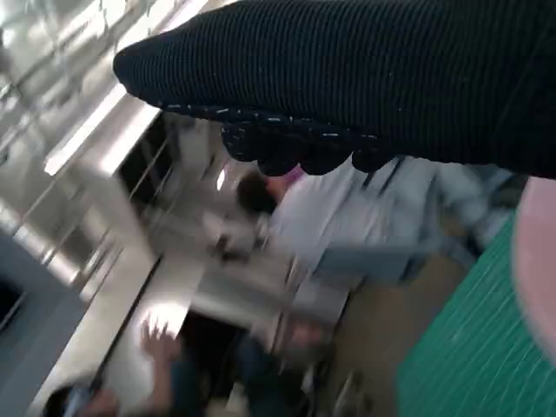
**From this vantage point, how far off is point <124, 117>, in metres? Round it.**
around 3.33 metres

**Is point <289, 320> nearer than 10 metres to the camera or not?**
yes

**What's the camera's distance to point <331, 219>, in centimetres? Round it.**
around 139 centimetres

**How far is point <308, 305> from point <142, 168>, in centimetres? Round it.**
around 269 centimetres

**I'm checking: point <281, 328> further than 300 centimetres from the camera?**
yes

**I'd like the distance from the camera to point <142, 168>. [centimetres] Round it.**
around 445 centimetres

